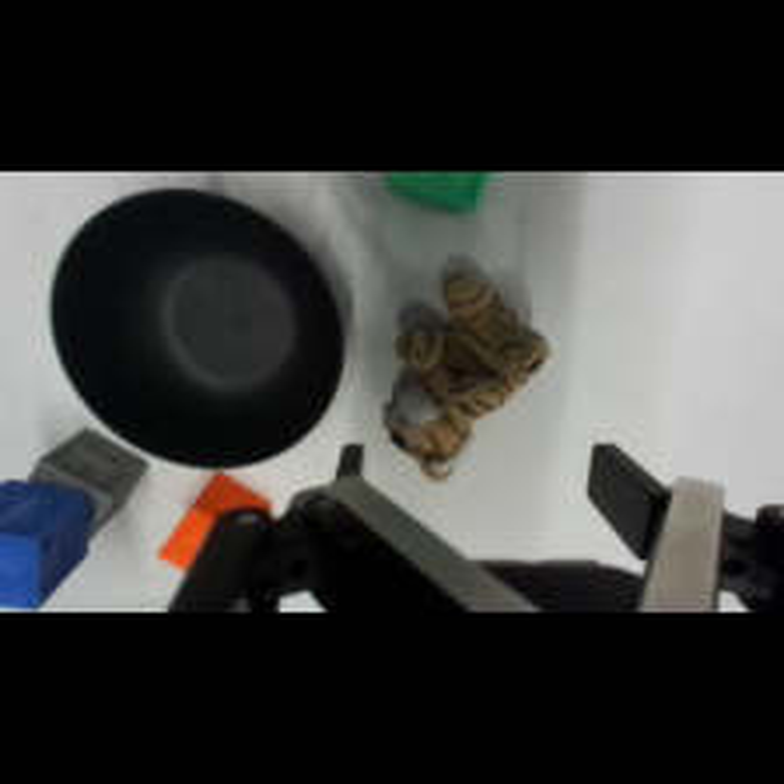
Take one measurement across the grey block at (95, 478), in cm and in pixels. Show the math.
Physical span ≈ 6.2 cm
Edges: (62, 446), (120, 502)
Span in the image = sqrt((120 - 62)^2 + (502 - 446)^2) = 81 px
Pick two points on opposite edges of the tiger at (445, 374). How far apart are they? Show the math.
Physical span ≈ 11.9 cm
Edges: (391, 437), (506, 305)
Span in the image = sqrt((506 - 391)^2 + (437 - 305)^2) = 175 px
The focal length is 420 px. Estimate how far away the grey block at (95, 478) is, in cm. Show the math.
Depth = focal length * physical span / span in the image = 420 * 6.2 / 81 = 32.1 cm
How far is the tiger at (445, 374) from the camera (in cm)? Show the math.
Depth = focal length * physical span / span in the image = 420 * 11.9 / 175 = 28.6 cm
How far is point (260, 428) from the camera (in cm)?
30.4
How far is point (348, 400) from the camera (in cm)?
33.3
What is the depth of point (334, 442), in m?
0.345
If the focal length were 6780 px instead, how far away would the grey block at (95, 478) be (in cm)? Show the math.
Depth = focal length * physical span / span in the image = 6780 * 6.2 / 81 = 519.0 cm
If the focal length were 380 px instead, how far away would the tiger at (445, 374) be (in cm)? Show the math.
Depth = focal length * physical span / span in the image = 380 * 11.9 / 175 = 25.8 cm
